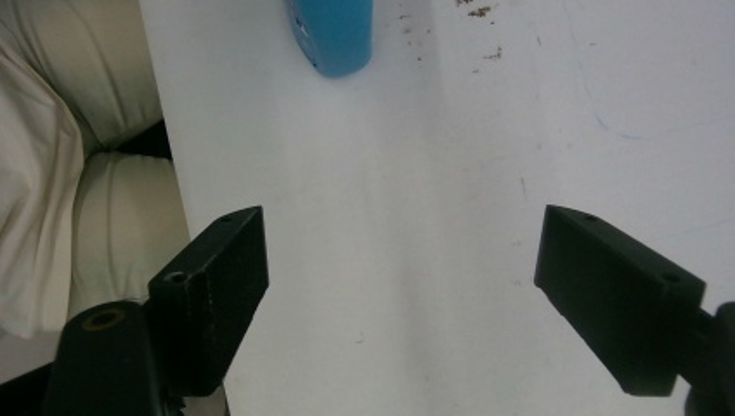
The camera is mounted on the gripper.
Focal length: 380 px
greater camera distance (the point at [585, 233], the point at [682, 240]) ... the point at [682, 240]
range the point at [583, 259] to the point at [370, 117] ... 20.2 cm
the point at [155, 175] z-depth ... 41.3 cm
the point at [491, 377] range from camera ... 25.6 cm
